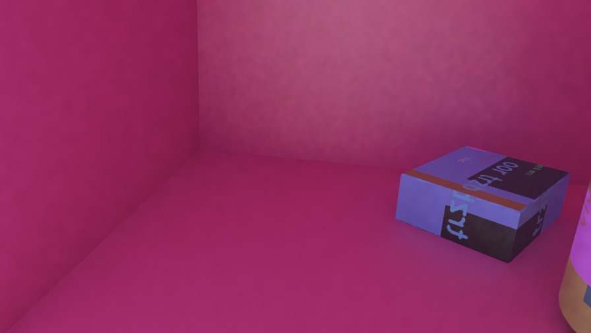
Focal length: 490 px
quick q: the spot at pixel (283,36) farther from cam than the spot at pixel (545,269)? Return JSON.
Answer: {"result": true}
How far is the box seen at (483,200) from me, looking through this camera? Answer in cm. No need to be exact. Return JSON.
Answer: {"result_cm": 25}
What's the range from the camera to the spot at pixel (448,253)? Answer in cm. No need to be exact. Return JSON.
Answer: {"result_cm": 26}
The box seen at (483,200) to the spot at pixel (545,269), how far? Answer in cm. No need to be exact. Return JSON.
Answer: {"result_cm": 5}
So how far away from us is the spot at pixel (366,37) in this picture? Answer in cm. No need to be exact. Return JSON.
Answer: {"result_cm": 35}
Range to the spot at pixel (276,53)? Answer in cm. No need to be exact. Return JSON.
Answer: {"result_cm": 36}
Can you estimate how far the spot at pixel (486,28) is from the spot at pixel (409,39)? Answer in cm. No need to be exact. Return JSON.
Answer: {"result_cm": 5}
